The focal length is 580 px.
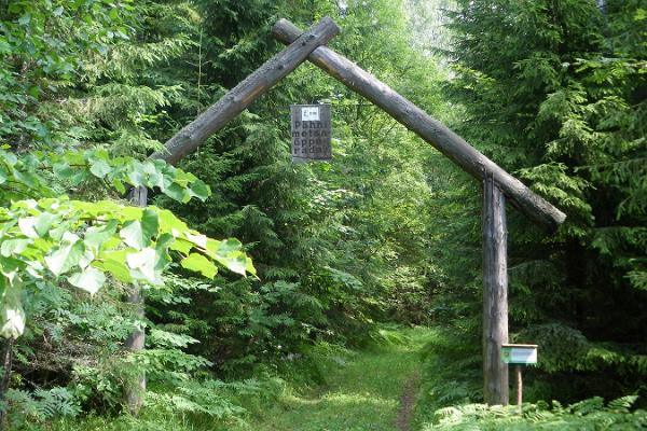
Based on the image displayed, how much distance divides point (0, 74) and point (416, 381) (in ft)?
35.0

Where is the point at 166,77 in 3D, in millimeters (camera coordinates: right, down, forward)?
(-2845, -2512, 10547)

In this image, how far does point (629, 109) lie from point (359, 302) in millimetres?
11324

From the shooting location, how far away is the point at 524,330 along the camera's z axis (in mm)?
7434

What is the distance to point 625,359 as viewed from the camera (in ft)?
21.7

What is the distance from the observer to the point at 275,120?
10977 mm

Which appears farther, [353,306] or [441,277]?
[441,277]

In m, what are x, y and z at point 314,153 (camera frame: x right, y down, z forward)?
(-0.11, -0.77, 7.21)

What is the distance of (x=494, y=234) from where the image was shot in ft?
22.3

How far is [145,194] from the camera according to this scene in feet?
22.8

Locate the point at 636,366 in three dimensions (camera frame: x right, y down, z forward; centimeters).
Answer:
(370, 179, 688)

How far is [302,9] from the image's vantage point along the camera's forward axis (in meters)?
14.7

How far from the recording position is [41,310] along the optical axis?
16.3 ft

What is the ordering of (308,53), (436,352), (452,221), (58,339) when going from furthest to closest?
(436,352)
(452,221)
(308,53)
(58,339)

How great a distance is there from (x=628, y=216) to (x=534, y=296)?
5.07ft

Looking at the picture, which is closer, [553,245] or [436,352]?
[553,245]

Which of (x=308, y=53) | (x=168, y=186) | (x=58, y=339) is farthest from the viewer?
(x=308, y=53)

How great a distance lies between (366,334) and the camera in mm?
15719

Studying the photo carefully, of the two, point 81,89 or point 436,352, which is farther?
point 436,352

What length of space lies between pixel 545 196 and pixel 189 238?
6.69 m

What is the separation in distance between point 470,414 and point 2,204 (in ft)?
17.1

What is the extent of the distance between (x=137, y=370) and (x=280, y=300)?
4.55 m

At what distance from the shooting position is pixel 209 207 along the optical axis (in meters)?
9.46
